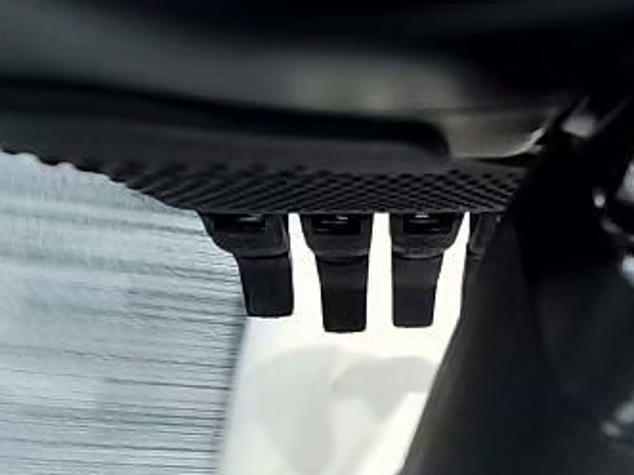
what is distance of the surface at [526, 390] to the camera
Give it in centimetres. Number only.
5.6
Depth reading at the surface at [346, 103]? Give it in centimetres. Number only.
5.7
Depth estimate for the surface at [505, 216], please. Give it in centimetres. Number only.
6.7
